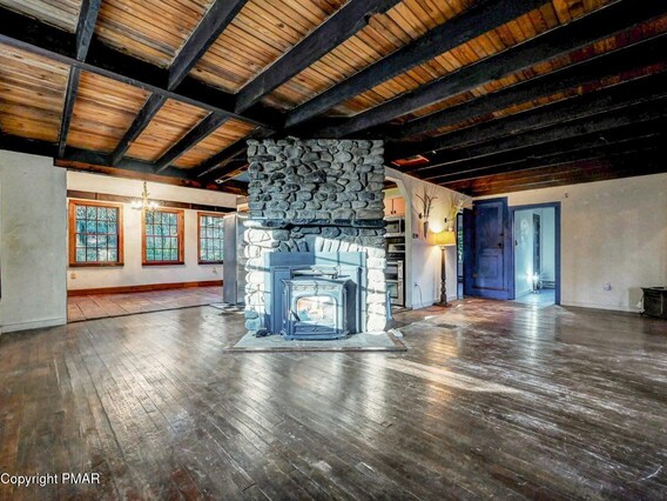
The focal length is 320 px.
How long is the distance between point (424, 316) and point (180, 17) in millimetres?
5107

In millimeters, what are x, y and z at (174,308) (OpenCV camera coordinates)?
(-3139, 1148, 6223)

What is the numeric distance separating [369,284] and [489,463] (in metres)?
2.67

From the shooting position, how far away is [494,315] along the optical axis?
5777mm

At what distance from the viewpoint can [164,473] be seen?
1.63 metres

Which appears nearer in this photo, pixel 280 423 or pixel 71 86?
pixel 280 423

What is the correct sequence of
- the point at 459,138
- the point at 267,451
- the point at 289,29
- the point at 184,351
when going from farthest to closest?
1. the point at 459,138
2. the point at 184,351
3. the point at 289,29
4. the point at 267,451

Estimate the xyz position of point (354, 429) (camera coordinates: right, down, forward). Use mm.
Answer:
(129, 1150, 2046)

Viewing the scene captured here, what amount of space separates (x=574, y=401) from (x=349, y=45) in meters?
3.29

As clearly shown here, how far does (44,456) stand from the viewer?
1.74m

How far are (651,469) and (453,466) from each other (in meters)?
1.01

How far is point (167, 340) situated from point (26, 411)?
1.84 m

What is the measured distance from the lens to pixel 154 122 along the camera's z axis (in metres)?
4.19

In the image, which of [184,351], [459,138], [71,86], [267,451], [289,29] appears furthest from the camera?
[459,138]

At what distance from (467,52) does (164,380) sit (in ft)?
12.6

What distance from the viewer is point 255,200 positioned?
4160 millimetres

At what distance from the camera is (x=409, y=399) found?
2466mm

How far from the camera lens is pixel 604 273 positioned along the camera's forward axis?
6501mm

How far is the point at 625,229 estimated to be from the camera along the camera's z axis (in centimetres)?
626

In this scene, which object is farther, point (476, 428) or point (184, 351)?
point (184, 351)

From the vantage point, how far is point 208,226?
10.4 meters

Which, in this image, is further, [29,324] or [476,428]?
[29,324]

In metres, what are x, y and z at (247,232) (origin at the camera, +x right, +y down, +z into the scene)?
(-1.17, -0.24, 4.28)
